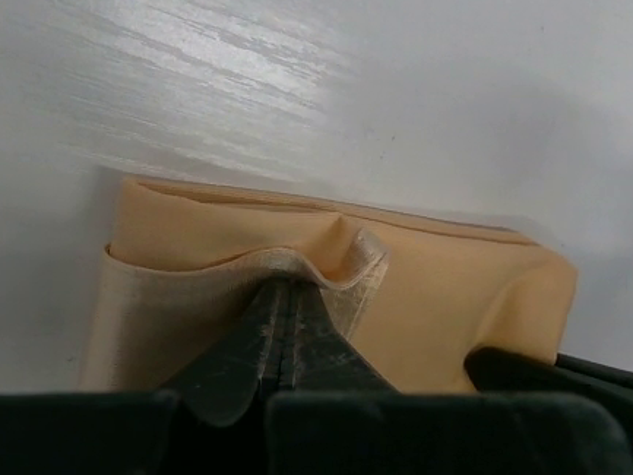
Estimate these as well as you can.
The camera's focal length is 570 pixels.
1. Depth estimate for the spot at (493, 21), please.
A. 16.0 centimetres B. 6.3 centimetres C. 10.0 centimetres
A
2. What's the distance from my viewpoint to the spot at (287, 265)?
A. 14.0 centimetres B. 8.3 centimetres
A
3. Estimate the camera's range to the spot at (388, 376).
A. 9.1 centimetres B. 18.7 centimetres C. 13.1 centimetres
B
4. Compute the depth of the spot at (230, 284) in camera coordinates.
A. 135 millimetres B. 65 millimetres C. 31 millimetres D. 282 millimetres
A
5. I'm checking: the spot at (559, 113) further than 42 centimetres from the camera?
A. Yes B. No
B
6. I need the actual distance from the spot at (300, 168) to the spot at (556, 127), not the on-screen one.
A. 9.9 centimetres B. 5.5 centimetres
A
